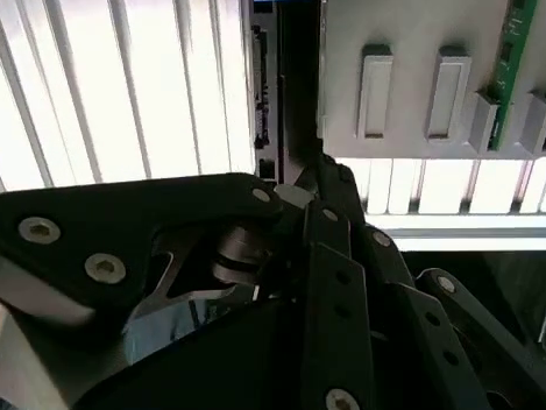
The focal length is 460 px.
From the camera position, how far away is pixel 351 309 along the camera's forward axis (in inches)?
3.36

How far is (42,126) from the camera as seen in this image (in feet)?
1.086

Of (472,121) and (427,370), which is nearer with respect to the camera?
(427,370)

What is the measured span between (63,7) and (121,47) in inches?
1.54

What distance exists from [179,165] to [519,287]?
1.443 m

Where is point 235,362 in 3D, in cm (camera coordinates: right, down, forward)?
(-0.6, 2.5, 7.4)

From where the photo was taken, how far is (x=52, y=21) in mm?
293

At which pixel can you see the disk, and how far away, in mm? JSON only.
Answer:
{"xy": [293, 71], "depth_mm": 147}

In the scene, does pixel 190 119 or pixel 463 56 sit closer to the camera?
pixel 463 56

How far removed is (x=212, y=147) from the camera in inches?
13.18

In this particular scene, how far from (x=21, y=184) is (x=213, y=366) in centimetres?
34.3

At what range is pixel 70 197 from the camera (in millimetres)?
86

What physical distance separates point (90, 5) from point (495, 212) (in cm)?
31.9

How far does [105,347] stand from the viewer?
75 millimetres

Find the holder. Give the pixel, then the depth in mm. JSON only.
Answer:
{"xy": [431, 12], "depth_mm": 271}

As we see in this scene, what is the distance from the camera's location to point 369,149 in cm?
32.0

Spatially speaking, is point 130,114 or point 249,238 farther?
point 130,114

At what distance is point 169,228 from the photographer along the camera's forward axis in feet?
0.304

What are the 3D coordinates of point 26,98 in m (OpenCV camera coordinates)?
(-0.169, -0.073, 0.321)
